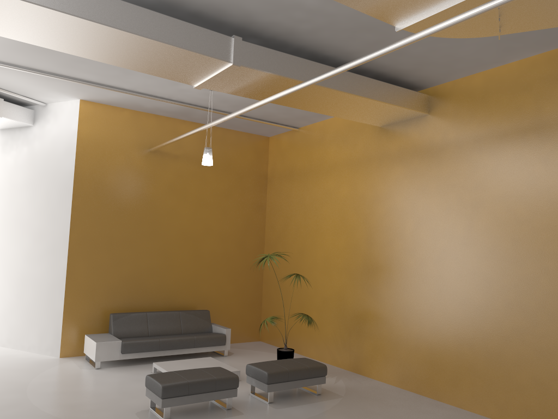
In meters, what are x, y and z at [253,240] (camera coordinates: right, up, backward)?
(-0.56, -0.67, -10.49)

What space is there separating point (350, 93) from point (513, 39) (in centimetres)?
197

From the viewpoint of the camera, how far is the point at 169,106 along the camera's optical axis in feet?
28.9

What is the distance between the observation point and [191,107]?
862 cm

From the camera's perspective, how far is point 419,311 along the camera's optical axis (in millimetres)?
7070

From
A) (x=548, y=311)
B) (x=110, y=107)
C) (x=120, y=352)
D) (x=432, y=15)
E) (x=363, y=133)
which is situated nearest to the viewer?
(x=432, y=15)

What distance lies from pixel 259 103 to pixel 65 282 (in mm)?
4885

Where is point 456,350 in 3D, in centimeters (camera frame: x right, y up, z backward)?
(240, -190, -651)

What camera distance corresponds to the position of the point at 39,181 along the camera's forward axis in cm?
885

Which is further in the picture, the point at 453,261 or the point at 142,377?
the point at 142,377

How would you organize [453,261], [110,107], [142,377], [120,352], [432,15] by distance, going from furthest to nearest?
[110,107] → [120,352] → [142,377] → [453,261] → [432,15]

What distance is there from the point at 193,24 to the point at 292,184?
5.22m

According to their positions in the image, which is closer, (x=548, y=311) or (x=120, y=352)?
(x=548, y=311)

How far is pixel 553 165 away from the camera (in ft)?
18.6

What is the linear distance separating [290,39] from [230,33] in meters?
0.72

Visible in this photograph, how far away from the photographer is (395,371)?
735cm

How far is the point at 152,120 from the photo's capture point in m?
9.34

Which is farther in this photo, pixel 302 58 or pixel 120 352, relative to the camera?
pixel 120 352

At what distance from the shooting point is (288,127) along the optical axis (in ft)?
32.1

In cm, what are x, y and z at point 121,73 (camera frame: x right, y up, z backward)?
(-235, 202, -722)

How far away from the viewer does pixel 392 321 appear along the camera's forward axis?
747 centimetres

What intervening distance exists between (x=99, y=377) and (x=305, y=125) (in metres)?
5.86

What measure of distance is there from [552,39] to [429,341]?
4.17 metres
